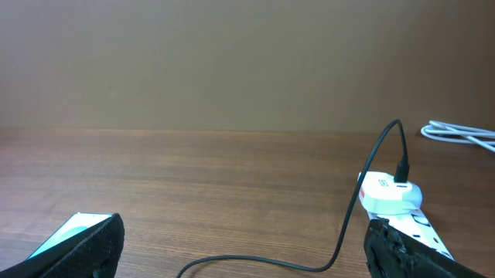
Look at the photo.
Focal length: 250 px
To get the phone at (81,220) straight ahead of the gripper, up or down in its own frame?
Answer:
down
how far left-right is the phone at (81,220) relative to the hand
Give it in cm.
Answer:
left 24.0
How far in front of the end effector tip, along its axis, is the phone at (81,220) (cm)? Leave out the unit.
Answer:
20.7
